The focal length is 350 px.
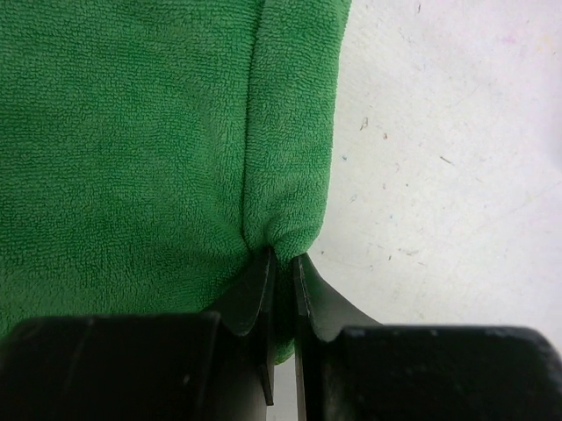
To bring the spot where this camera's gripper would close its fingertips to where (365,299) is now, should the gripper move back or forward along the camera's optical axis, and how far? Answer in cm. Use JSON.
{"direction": "forward", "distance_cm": 4.7}

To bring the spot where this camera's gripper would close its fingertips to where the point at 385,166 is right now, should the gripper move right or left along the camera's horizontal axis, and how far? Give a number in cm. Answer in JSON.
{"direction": "right", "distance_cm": 5.3}

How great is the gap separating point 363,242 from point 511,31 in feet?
0.52

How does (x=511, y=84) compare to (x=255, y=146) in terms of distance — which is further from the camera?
(x=511, y=84)

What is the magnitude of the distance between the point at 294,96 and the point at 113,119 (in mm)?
63

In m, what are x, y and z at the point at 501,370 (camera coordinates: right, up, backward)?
(0.019, -0.014, -0.031)

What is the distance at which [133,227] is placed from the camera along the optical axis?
0.401 ft

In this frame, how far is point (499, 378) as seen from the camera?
0.100 feet

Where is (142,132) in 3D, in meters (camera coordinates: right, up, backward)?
(-0.050, 0.029, -0.118)

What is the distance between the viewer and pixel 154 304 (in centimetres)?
13.1

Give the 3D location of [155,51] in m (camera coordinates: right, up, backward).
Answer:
(-0.045, 0.056, -0.115)

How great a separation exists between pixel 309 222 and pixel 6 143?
0.337ft

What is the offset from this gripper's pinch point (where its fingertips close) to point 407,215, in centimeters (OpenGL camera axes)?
(7.0, 1.8, -4.9)

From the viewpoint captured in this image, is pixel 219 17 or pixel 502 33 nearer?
pixel 219 17

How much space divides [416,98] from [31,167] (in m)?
0.17

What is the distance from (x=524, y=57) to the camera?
215mm

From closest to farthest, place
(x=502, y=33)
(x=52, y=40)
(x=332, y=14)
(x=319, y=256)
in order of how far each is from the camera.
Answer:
1. (x=52, y=40)
2. (x=332, y=14)
3. (x=319, y=256)
4. (x=502, y=33)

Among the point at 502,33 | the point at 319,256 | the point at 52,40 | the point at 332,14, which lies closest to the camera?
the point at 52,40

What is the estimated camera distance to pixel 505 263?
24.9 cm

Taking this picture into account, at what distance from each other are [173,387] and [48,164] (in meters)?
0.11

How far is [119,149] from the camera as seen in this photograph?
11.6 cm

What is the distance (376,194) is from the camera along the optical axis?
185 millimetres

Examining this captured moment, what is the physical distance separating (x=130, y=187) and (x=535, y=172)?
26.3 centimetres

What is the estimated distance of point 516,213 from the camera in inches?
9.60

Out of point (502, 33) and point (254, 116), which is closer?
point (254, 116)

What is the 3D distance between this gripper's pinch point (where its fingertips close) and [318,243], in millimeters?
31

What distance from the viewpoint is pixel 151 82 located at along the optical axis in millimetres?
117
